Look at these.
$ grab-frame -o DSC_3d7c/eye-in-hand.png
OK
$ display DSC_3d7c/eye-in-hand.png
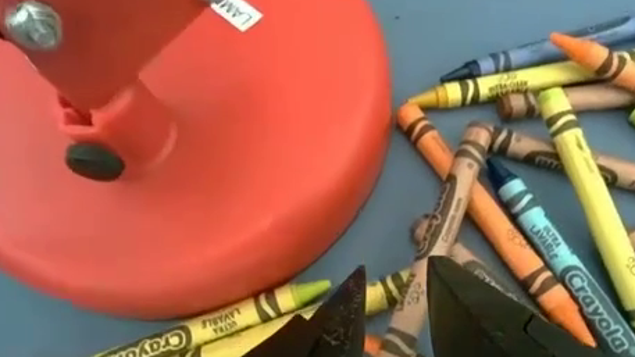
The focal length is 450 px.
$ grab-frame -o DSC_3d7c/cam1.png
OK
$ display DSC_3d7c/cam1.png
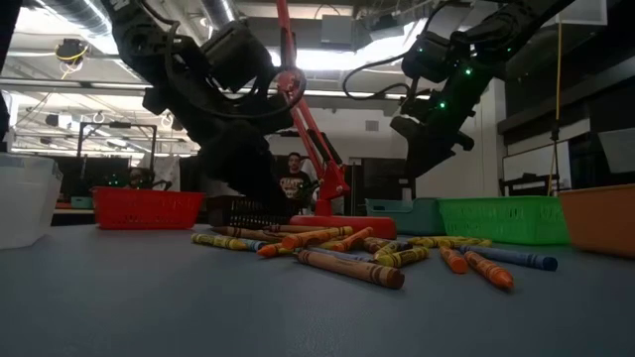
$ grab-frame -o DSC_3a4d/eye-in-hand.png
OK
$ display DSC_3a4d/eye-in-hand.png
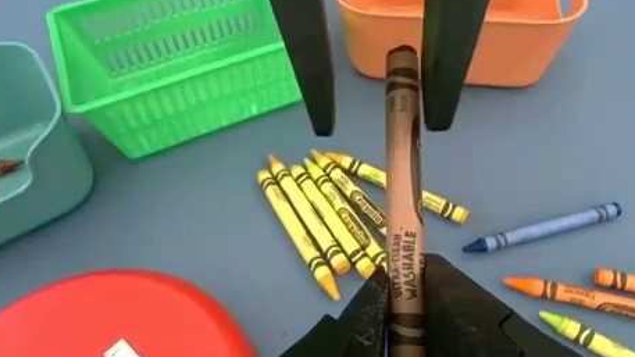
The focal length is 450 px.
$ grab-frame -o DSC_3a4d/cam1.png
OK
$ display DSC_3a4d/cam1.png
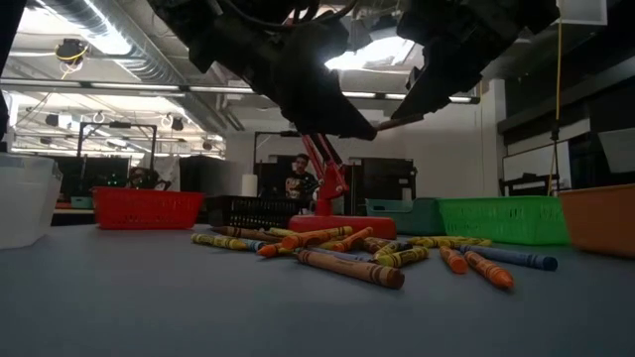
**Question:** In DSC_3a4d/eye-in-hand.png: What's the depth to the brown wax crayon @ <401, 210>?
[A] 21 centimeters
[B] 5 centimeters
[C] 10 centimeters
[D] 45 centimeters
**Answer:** [C]

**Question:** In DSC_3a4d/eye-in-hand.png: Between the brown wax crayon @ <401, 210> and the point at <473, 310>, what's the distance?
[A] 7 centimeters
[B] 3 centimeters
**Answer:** [B]

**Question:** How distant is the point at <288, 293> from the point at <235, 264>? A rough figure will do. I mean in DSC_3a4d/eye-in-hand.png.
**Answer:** 3 centimeters.

